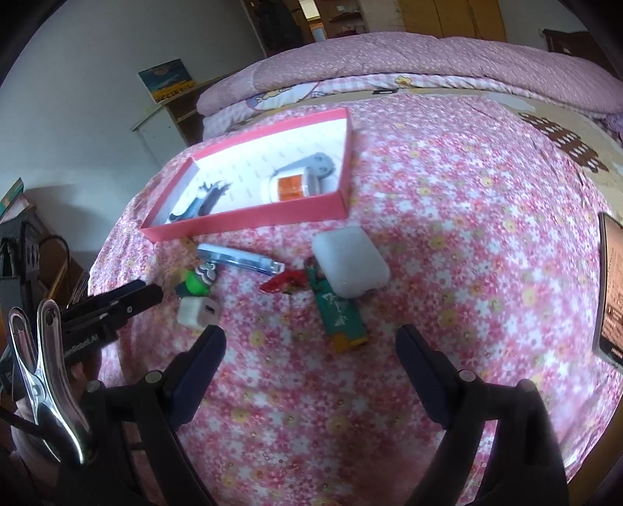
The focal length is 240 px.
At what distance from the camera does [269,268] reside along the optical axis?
0.178 metres

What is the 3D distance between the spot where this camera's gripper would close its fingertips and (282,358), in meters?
0.046

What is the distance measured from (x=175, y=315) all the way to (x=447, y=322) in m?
0.238

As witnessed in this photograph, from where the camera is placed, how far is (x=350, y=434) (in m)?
0.117

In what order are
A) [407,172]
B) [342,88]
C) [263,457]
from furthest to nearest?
1. [342,88]
2. [407,172]
3. [263,457]

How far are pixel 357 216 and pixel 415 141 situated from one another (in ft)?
0.426

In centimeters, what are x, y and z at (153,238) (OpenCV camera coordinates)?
(-22.3, -3.2, 28.3)

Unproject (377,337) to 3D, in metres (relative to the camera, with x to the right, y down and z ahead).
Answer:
(0.042, 0.049, 0.146)

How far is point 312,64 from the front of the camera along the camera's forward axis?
1.813 feet

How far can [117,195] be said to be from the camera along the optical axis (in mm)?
1084

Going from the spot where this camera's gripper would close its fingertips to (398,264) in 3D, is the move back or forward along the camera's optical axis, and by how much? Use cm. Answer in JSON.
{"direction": "forward", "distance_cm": 3.8}

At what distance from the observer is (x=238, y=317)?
0.603 feet

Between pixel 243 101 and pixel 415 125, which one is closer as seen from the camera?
pixel 415 125

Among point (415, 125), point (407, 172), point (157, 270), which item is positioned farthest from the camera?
point (415, 125)

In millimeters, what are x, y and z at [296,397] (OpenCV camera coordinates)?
(-10, 89, 139)

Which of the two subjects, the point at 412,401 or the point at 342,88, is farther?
the point at 342,88

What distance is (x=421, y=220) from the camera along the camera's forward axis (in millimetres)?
181

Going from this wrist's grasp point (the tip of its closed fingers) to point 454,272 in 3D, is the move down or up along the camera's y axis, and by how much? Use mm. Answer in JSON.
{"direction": "up", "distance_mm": 29}

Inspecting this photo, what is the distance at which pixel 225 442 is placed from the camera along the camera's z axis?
12.8 centimetres

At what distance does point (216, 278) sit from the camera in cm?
21.4

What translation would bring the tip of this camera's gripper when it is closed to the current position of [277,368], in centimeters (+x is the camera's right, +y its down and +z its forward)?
(-2.5, 3.7, 2.5)

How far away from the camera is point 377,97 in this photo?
0.514 metres

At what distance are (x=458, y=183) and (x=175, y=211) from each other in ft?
1.215

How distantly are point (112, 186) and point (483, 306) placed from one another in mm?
1690

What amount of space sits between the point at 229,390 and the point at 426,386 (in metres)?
0.139

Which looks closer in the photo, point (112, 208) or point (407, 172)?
point (407, 172)

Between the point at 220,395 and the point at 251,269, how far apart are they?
0.103 meters
